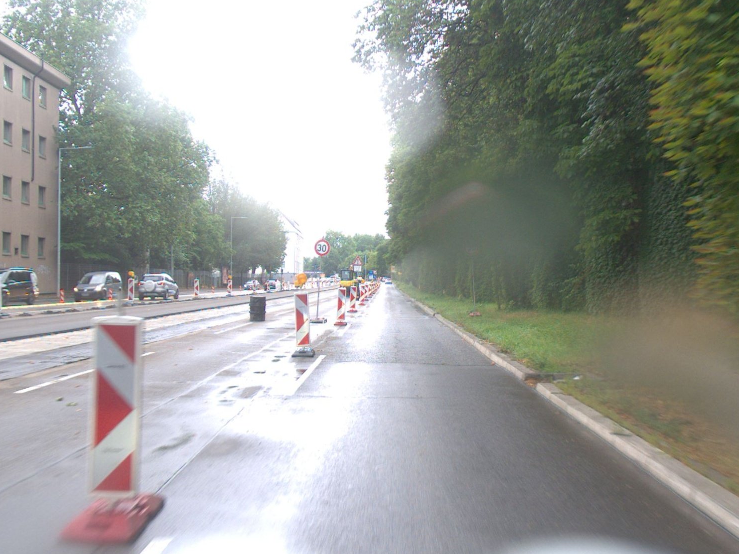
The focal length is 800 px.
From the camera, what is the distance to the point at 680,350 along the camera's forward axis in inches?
524

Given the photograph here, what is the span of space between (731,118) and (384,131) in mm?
25678

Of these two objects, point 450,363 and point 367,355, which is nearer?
point 450,363

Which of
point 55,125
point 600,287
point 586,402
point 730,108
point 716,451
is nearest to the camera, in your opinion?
point 716,451

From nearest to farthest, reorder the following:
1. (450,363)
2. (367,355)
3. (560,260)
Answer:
1. (450,363)
2. (367,355)
3. (560,260)

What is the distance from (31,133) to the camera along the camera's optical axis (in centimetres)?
6046

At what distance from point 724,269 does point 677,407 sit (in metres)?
1.63

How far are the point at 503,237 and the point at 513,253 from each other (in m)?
0.76

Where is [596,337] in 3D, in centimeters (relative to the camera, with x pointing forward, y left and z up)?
(1634, -467, -119)

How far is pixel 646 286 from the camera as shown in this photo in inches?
791

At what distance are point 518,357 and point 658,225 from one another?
6.56 metres

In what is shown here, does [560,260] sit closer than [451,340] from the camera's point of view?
No

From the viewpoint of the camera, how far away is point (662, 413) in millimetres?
8246

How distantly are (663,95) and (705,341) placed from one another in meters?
7.88

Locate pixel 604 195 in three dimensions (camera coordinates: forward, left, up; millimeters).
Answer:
(20125, -5949, 1975)

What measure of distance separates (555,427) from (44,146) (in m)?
62.0

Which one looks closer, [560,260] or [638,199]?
[638,199]

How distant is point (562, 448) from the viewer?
731 cm

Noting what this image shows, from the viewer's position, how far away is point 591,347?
621 inches

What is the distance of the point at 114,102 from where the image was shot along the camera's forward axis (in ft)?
205

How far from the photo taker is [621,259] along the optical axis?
2314cm

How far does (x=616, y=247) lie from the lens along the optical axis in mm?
23306

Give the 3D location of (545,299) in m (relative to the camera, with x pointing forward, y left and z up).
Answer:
(28.36, -6.25, -0.75)
